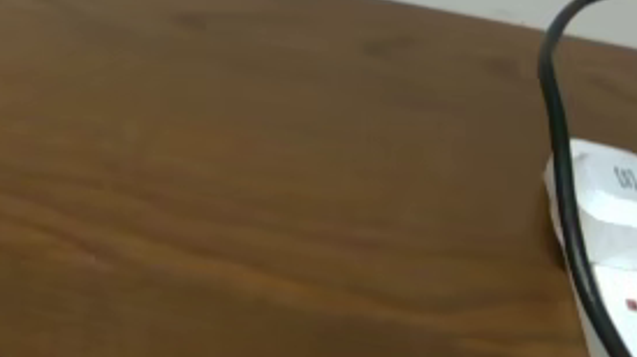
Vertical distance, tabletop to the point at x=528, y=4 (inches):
0.6
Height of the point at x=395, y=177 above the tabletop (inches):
0.0
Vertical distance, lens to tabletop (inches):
9.5
